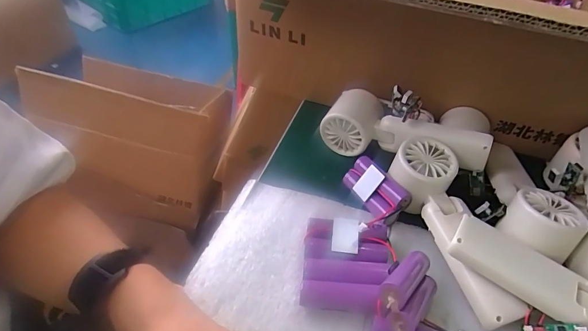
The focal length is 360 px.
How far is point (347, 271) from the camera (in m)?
0.270
